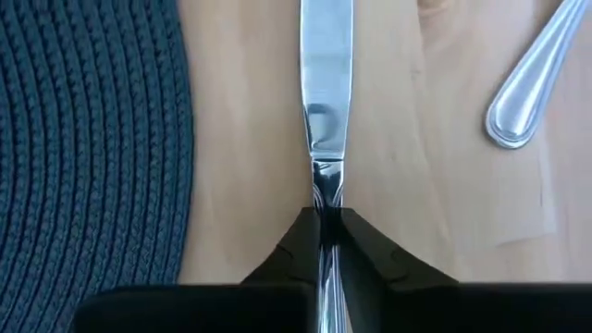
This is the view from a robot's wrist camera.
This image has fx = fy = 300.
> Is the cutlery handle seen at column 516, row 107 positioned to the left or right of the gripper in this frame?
right
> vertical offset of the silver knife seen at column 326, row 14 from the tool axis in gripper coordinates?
up: 7 centimeters
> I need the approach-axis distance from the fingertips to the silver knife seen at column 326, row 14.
about 2 centimeters
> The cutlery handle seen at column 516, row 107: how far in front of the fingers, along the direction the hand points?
about 2 centimeters
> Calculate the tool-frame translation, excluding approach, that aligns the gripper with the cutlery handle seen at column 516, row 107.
right: 7 centimeters and up: 4 centimeters
